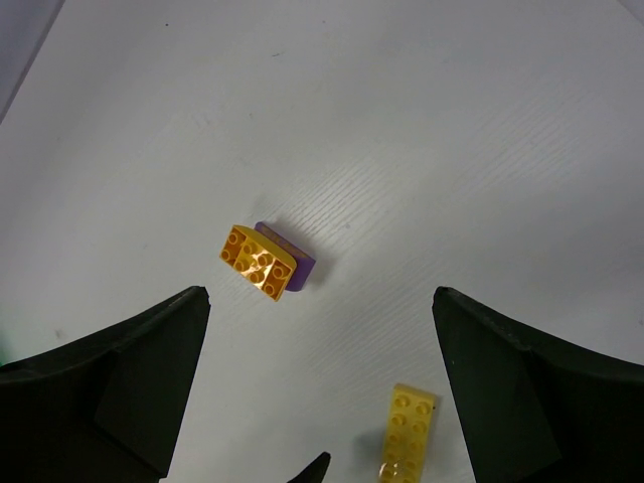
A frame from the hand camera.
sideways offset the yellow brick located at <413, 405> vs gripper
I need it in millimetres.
Right by 71 millimetres
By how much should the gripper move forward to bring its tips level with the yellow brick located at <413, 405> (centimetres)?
2.0 centimetres
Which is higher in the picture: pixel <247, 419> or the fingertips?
The fingertips
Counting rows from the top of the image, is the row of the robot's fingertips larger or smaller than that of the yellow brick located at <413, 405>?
Smaller
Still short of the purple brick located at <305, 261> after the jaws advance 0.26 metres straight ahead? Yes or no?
No
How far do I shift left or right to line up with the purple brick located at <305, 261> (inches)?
Left by 0.5 inches
